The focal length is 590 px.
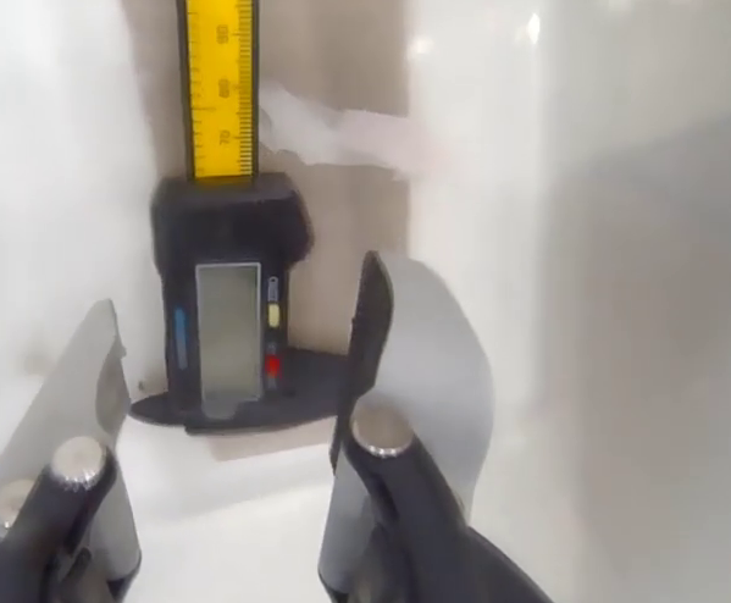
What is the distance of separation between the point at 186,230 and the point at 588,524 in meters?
0.179

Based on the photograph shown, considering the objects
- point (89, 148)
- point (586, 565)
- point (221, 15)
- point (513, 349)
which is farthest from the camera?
point (586, 565)

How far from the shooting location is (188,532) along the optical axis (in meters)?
0.196

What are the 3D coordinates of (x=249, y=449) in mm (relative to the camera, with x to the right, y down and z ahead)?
(-37, 48, 183)

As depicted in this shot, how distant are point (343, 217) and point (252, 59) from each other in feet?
0.160

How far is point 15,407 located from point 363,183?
115 mm

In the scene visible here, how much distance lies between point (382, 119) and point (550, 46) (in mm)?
40

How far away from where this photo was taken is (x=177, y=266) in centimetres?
12.1

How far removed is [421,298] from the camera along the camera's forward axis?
10.8 centimetres

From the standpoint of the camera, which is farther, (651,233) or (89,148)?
(651,233)

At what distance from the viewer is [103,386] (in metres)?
0.097

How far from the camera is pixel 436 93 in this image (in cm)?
13.9

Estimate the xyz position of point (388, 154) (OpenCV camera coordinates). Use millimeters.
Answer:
(5, -35, 144)

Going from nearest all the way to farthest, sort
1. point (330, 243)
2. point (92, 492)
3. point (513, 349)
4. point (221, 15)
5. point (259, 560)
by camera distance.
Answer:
point (92, 492) < point (221, 15) < point (330, 243) < point (513, 349) < point (259, 560)

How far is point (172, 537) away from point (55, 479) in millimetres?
135

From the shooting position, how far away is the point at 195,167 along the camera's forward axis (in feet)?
0.399

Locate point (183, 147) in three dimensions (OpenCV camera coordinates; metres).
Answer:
(-0.042, -0.035, 0.130)

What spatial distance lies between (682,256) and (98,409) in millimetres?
130

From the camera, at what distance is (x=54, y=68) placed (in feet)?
0.375

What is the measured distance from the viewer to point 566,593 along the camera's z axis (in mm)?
262

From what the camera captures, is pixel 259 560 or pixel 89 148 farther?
pixel 259 560

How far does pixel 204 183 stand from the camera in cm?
12.1

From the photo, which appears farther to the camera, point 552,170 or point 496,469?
point 496,469
